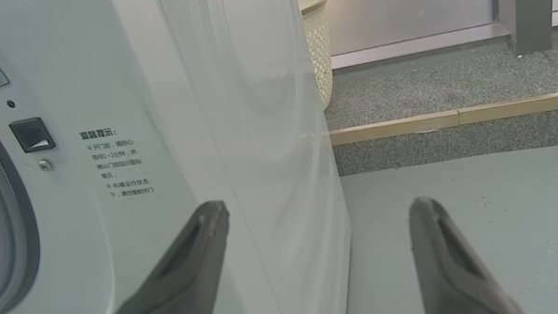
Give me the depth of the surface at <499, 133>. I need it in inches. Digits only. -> 37.2
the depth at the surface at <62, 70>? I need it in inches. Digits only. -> 10.4
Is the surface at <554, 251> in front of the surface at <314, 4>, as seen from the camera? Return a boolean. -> true
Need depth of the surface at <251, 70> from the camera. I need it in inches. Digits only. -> 16.7
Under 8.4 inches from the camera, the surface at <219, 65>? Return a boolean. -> false
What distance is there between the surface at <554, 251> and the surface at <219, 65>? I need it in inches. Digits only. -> 25.4
